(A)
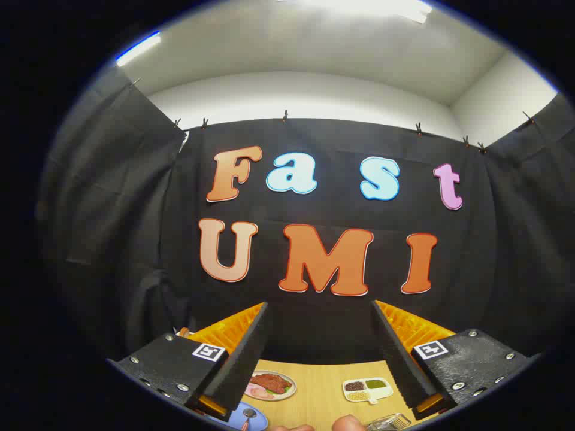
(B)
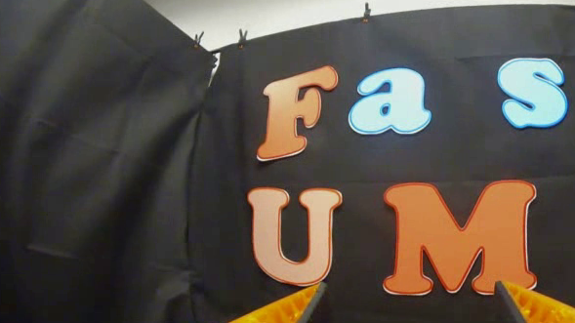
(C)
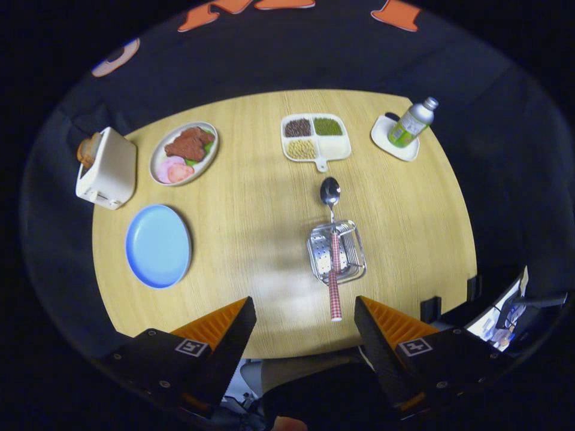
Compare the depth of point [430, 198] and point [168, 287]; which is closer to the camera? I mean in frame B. point [430, 198]
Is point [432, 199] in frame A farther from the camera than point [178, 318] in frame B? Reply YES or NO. NO.
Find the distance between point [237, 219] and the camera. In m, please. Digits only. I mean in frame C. 0.384
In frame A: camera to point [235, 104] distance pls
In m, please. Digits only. 1.522
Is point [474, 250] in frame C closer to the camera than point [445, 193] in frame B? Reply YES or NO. YES.
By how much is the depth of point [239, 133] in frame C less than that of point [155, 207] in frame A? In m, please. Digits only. 0.456
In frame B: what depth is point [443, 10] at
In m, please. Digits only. 0.874
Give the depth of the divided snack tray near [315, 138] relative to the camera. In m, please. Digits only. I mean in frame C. 0.418
